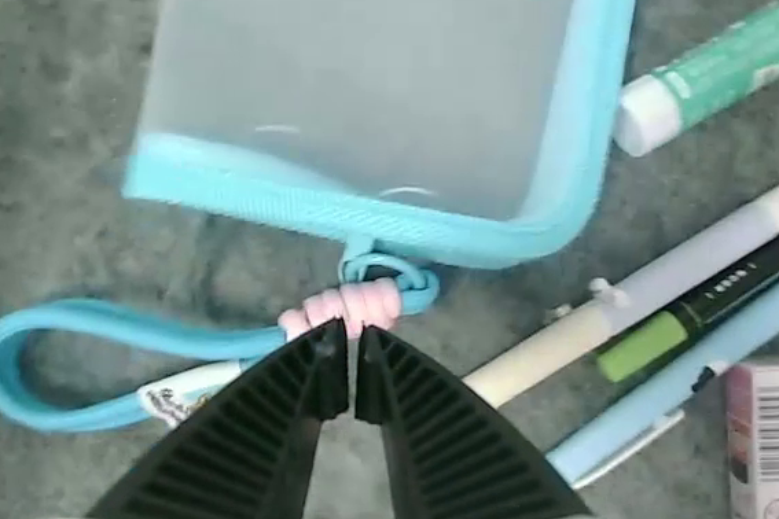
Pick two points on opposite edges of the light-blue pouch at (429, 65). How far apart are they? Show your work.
True size ≈ 13.2 cm
Edge pixels: (160, 12), (614, 102)
Size in pixels = √((614 - 160)² + (102 - 12)²) = 463 px
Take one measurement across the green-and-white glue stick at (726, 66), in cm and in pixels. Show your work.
True size ≈ 1.9 cm
Edge pixels: (710, 38), (744, 97)
Size in pixels = √((744 - 710)² + (97 - 38)²) = 68 px
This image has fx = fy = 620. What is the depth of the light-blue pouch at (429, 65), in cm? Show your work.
Depth = focal length · true size / size in pixels = 620 · 13.2 / 463 = 17.7 cm
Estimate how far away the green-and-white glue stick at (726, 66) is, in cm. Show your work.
Depth = focal length · true size / size in pixels = 620 · 1.9 / 68 = 17.3 cm
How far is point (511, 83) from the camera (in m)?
0.186
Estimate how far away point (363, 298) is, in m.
0.172
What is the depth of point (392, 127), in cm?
18.5
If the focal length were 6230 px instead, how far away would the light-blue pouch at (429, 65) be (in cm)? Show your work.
Depth = focal length · true size / size in pixels = 6230 · 13.2 / 463 = 177.6 cm
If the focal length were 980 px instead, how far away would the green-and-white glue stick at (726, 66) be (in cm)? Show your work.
Depth = focal length · true size / size in pixels = 980 · 1.9 / 68 = 27.4 cm
